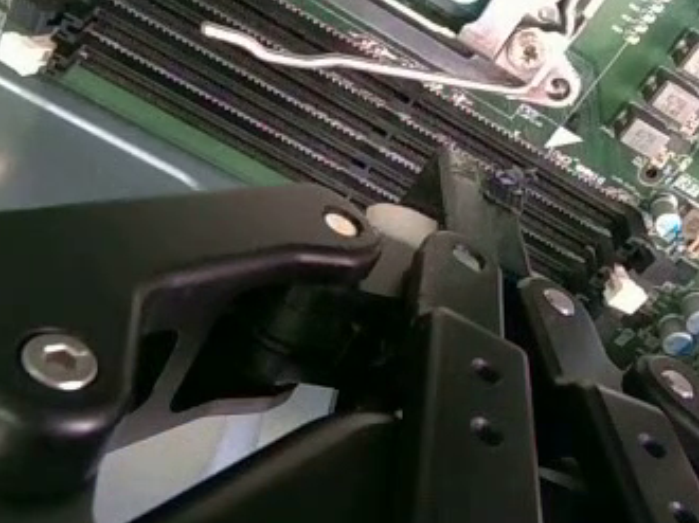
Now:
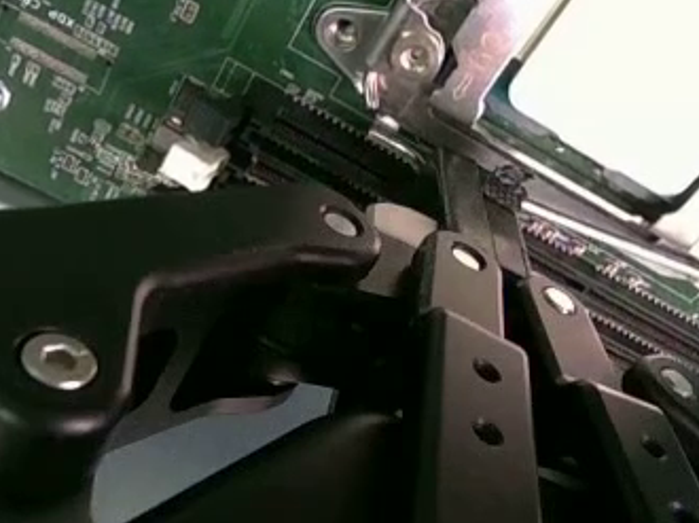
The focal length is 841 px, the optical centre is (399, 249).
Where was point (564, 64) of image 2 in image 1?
out of view
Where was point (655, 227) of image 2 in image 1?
[462, 38]
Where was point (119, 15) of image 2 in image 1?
out of view
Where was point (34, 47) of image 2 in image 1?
out of view
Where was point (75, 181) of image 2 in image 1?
out of view
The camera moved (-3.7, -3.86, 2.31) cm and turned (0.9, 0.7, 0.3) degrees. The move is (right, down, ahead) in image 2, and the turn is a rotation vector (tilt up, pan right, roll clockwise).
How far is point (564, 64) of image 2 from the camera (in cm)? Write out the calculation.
In image 1: out of view, so can't triangulate
Estimated depth: about 13.9 cm
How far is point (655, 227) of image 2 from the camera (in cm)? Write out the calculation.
In image 1: (462, 38)
Lens distortion: small
Corrected for the turn = (462, 38) rotated by (-0.9, -0.7, -0.3) degrees = (450, 52)
Shift in x = 450 - 655 = -205 px
Pixels from centre = 450 - 399 = 51 px
Depth = (focal length * move right - pixels from centre * move ahead) / shift = (841 * (-3.7) - 51 * 2.31) / (-205) = (-3111.7 - 117.81) / (-205) = -3229.51 / (-205) = 15.8 cm
